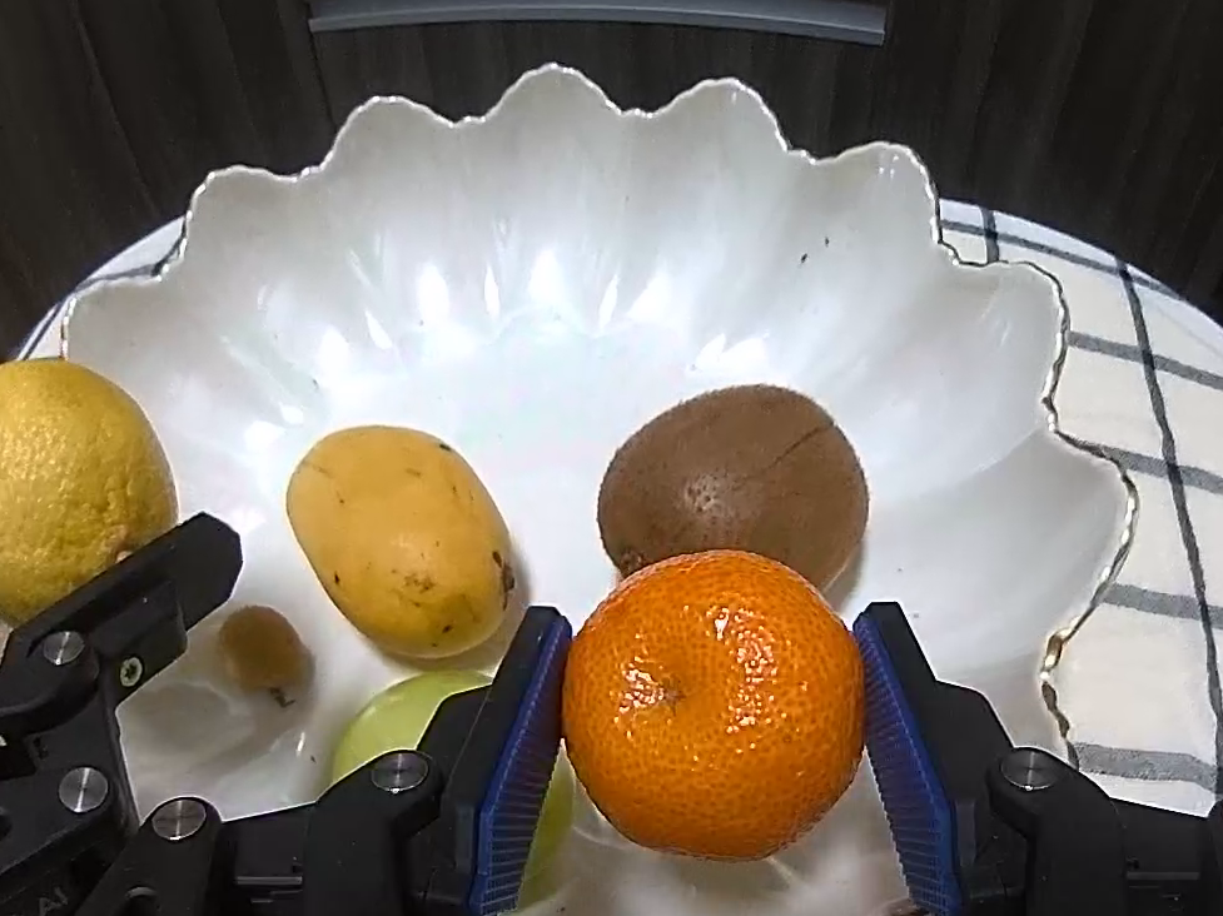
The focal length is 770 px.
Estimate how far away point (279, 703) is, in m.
0.17
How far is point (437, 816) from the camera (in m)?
0.07
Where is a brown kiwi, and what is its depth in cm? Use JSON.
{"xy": [750, 466], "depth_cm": 16.3}
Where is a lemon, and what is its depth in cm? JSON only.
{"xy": [55, 483], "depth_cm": 9.5}
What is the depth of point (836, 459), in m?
0.17
